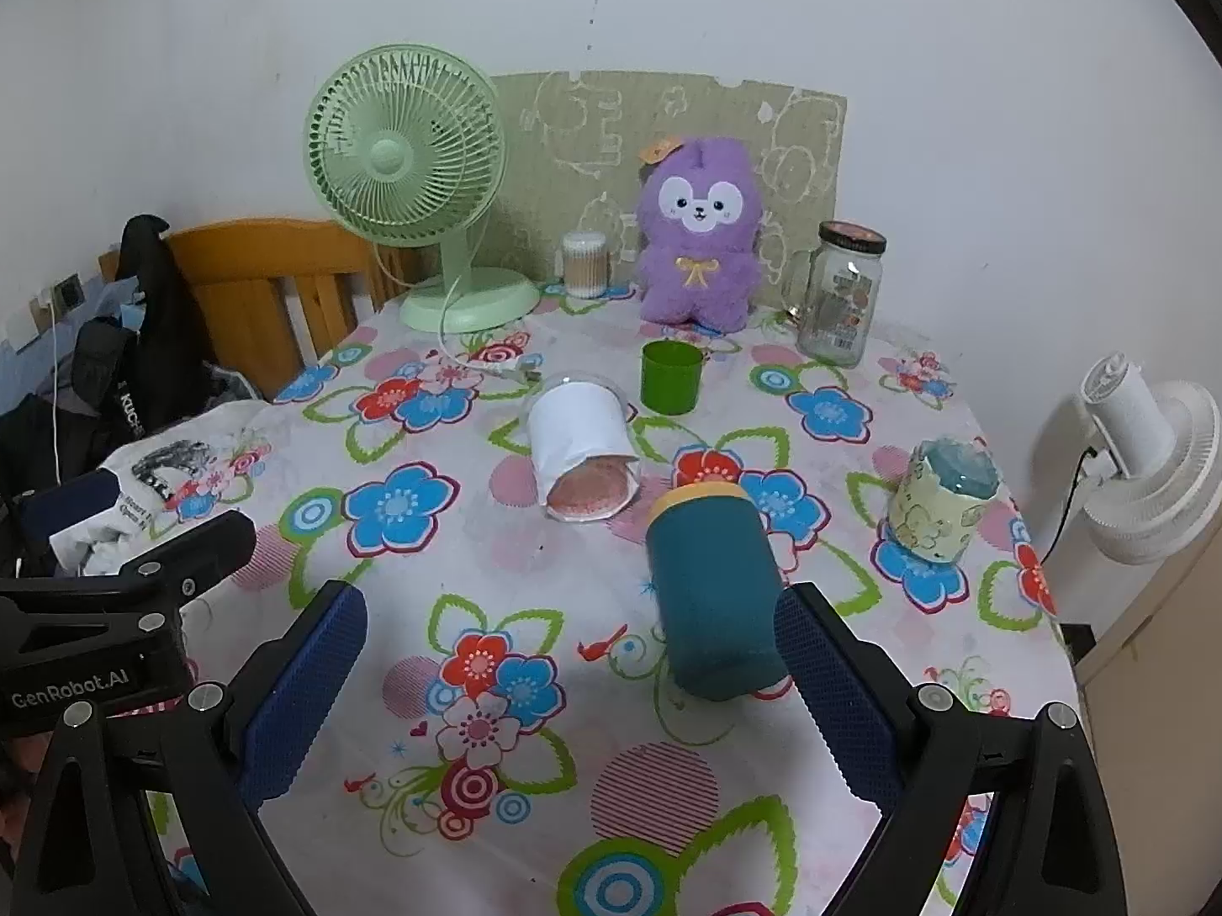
> Would making a life-size cutout of the green cup as large as the purple plush really is require scaling it up?
yes
> If a tape measure were stretched from the green fan to the yellow cap seen at <715, 489>, which way would it unroll in the image, right or left?
right
> Which of the green fan or the yellow cap seen at <715, 489> would a ball rolled straight from the camera at constant speed take longer to hit, if aimed at each in turn?
the green fan
> Moving the green fan away from the photo's centre by pulling: which side is the puller on, right or left?
left
> Someone mistakenly called the bigger of these two the smaller one. Which did they call smaller, the purple plush or the green cup?
the purple plush
> Relative to the green fan, does the yellow cap seen at <715, 489> belong to the background or the foreground of the shot?
the foreground
